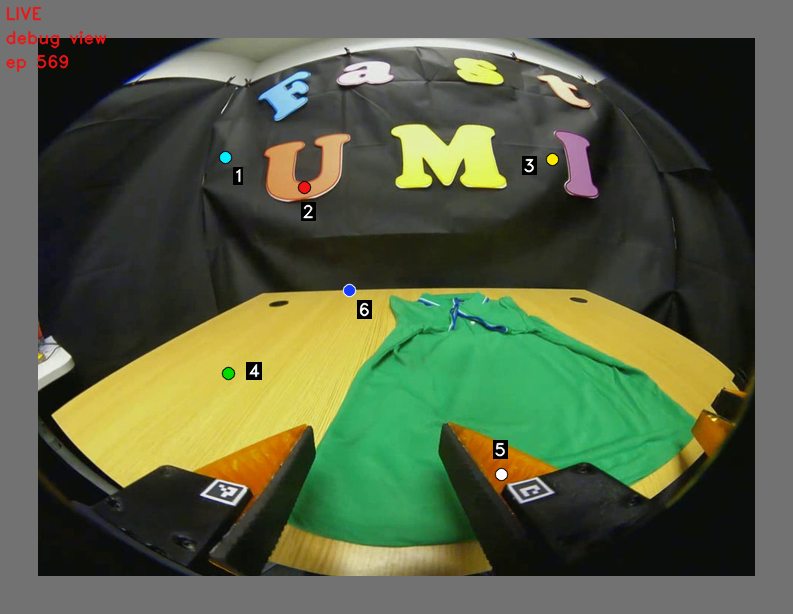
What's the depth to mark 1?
Looks like 519 millimeters.
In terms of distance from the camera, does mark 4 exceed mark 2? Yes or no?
no
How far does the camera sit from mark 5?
About 78 millimeters.
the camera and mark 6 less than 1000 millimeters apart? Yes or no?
yes
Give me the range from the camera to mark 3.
The camera is 490 millimeters from mark 3.
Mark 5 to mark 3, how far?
~866 millimeters
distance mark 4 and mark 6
Roughly 460 millimeters.
